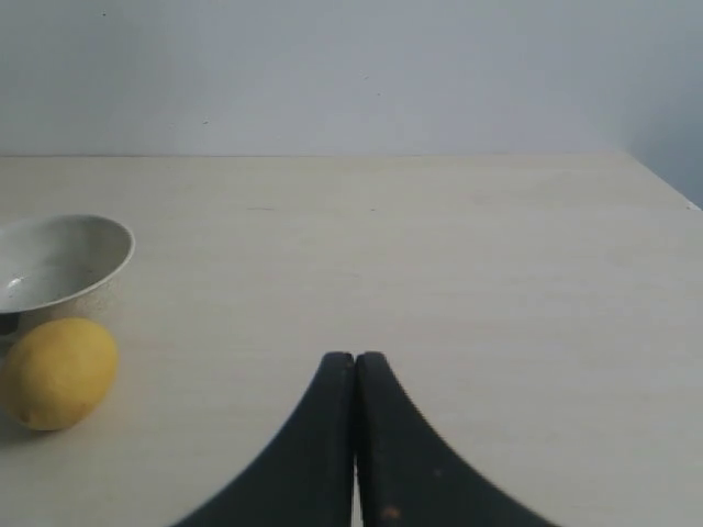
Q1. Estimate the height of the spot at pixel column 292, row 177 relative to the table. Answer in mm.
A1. 0

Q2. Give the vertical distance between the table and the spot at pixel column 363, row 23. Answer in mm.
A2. 158

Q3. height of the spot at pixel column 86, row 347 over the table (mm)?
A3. 47

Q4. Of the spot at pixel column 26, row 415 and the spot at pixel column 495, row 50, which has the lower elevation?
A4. spot at pixel column 26, row 415

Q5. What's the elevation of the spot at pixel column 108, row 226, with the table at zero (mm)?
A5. 49

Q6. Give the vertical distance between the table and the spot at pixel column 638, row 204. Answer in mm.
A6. 0

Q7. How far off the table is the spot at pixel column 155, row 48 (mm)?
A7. 126

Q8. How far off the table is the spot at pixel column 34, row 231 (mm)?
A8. 43

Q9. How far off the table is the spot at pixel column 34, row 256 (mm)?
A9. 25

